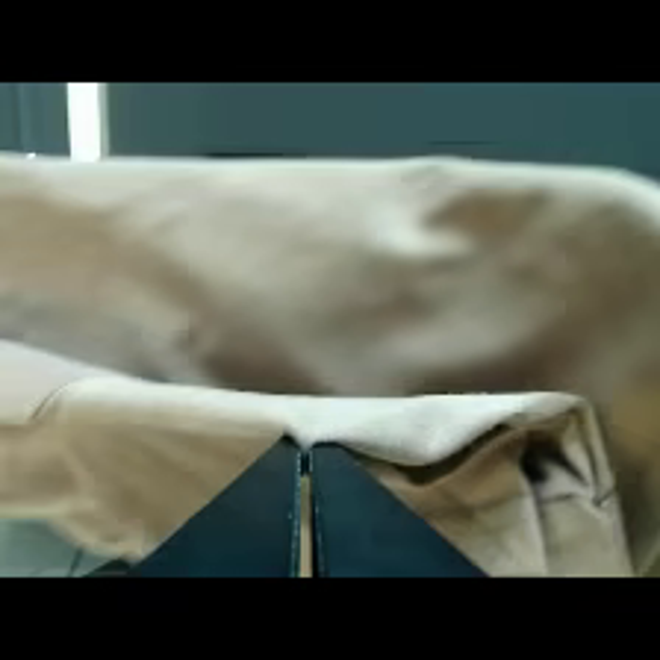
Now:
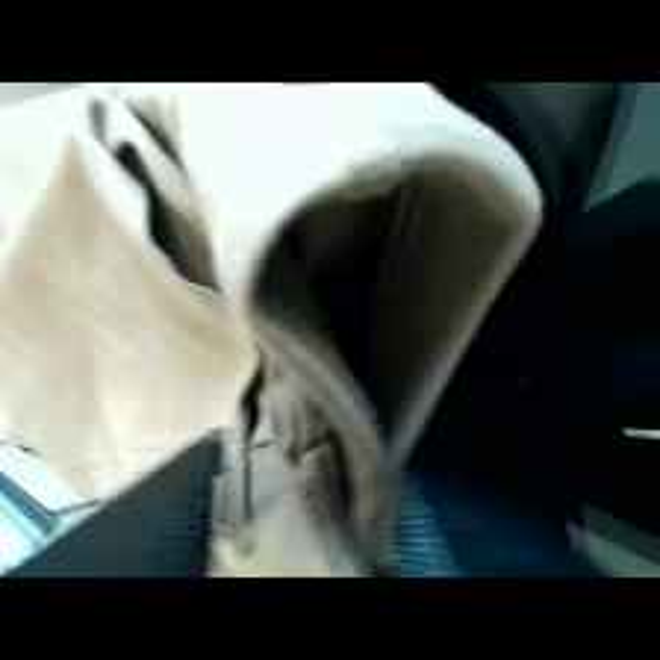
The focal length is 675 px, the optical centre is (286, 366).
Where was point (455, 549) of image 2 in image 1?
on the gripper
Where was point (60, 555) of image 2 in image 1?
on the gripper
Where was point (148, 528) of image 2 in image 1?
on the gripper
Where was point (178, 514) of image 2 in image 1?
on the gripper
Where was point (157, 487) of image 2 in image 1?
on the gripper
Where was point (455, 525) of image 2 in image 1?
on the gripper
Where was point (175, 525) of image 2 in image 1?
on the gripper
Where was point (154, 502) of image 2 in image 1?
on the gripper
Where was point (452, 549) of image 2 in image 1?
on the gripper
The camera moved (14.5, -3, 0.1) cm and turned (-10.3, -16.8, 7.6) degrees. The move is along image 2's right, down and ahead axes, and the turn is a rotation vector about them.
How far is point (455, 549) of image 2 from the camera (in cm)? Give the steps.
Match in image 1: it moves with the camera, so can't triangulate
Estimated depth ≈ 11.7 cm
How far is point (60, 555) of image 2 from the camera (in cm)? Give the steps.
Match in image 1: it moves with the camera, so can't triangulate
Estimated depth ≈ 10.4 cm
